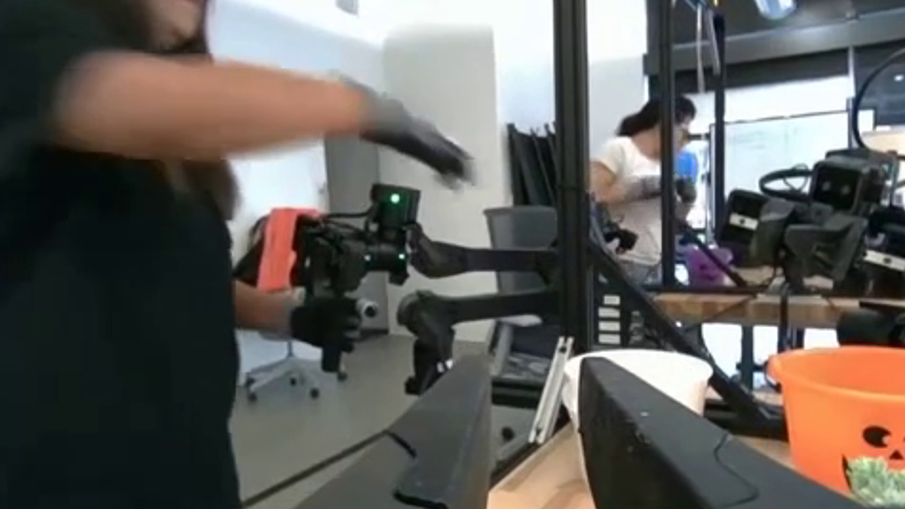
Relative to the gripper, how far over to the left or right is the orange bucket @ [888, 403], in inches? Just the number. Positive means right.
10.9
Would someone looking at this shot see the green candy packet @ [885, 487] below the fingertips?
yes
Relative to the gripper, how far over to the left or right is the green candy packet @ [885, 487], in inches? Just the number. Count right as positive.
7.0
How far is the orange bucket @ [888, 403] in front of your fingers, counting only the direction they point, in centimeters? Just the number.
29.3
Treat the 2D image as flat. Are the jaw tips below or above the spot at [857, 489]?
above
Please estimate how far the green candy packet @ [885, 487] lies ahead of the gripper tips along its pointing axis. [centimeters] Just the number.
14.6
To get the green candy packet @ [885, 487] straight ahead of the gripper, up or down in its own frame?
down
